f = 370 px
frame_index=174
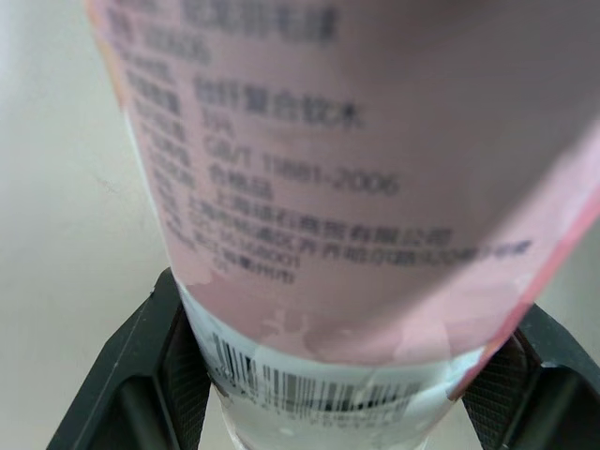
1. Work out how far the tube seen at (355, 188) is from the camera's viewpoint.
4.0 centimetres
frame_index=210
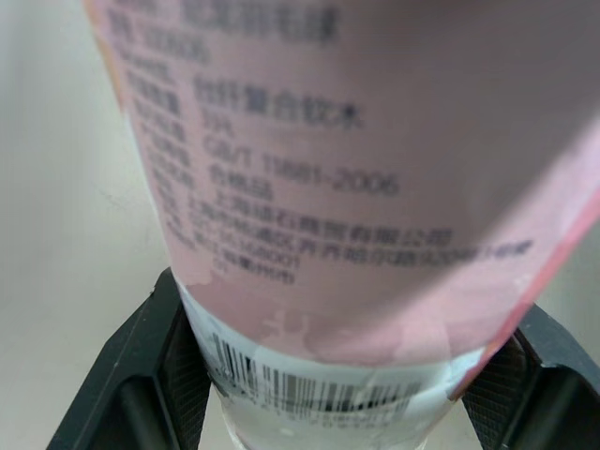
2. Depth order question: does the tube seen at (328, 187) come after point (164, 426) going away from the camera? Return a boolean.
false
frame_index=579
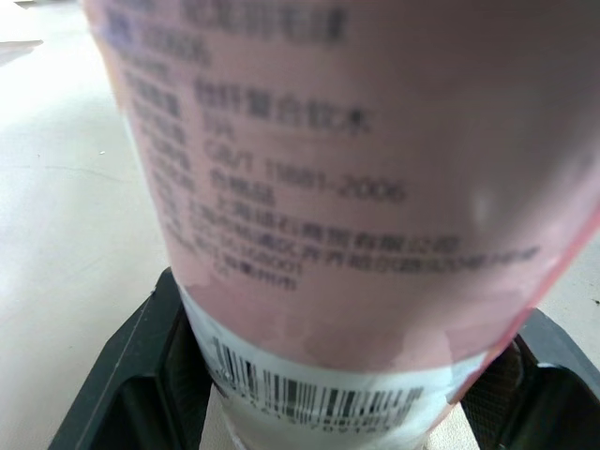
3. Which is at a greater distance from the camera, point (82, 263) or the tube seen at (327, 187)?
point (82, 263)
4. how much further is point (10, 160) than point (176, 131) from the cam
11.9 centimetres
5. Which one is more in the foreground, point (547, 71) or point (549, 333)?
point (547, 71)
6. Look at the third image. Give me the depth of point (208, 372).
7.2 centimetres
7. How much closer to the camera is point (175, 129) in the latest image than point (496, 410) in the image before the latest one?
2.2 centimetres
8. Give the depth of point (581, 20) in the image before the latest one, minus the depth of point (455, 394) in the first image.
-3.1 centimetres
